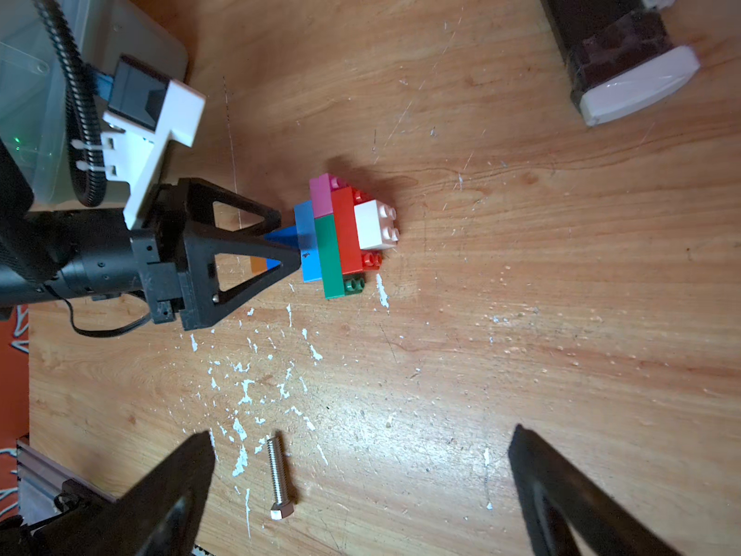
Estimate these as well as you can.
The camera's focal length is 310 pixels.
**Question:** Left of the end effector or right of it, where's the lego blocks? Answer in JSON.
**Answer:** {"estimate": "left"}

**Question:** how to center the jaws on the grey metal bolt? left or right, up or down, how much
(in millimeters) Answer in JSON. Positive means right and down.
**Answer:** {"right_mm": -82, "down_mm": 215}

**Question:** Relative to the claw's center line in the wrist camera, how far up or down is the lego blocks, in millimeters? Answer in JSON. Positive means down.
**Answer:** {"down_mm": -2}

**Question:** Project the fingertip-to-grey metal bolt vector onto the approach axis: how long is it, in millimeters? Answer in JSON.
**Answer:** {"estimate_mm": 126}

**Question:** Looking down the gripper's axis, how far ahead of the tips is the lego blocks, in millimeters? Answer in JSON.
**Answer:** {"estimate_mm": 168}

